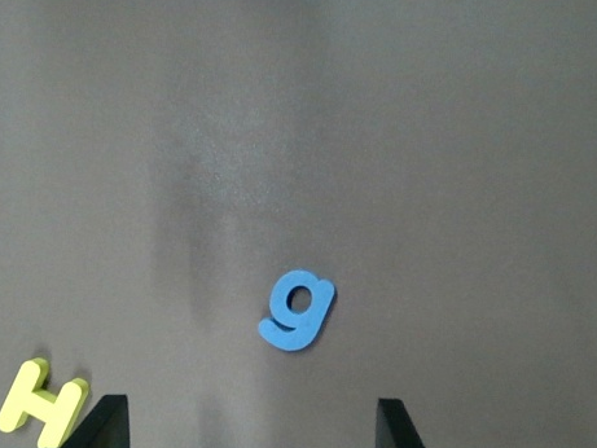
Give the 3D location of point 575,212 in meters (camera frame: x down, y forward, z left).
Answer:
(-0.004, 0.208, -0.113)

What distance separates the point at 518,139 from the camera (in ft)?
0.696

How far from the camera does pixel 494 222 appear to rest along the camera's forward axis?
209 mm

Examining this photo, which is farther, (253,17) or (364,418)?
(253,17)

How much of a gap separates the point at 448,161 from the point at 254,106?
0.086 m

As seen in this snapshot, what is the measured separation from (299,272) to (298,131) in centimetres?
6.1

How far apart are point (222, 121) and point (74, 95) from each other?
0.070 m

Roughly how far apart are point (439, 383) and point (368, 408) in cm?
3.1

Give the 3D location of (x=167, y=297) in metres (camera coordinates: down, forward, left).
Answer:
(0.031, 0.213, 0.056)

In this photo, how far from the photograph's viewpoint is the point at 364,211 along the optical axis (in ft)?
0.697

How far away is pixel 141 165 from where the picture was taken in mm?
220

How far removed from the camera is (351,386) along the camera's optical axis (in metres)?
0.205

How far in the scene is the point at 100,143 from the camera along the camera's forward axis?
222 mm

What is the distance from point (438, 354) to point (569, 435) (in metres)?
0.060

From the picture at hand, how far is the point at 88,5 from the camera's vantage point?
0.229 meters

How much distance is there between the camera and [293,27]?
223 mm

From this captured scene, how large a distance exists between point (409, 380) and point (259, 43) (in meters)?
0.157

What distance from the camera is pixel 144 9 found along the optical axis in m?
0.228

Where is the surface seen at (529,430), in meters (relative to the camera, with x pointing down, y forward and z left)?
(0.083, 0.199, -0.092)
